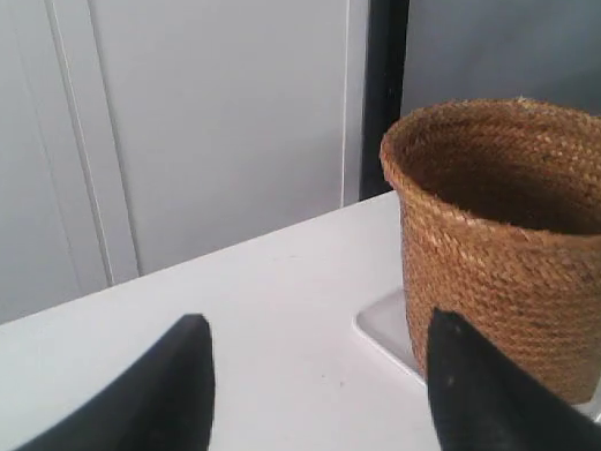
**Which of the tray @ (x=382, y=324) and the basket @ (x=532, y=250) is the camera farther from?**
the tray

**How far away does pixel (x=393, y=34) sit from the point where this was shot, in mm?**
1079 millimeters

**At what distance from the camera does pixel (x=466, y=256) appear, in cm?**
44.2 centimeters

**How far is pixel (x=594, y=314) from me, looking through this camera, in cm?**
46.1 centimeters

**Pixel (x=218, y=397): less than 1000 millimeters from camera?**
yes

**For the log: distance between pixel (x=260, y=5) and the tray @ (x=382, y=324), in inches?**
23.2 inches

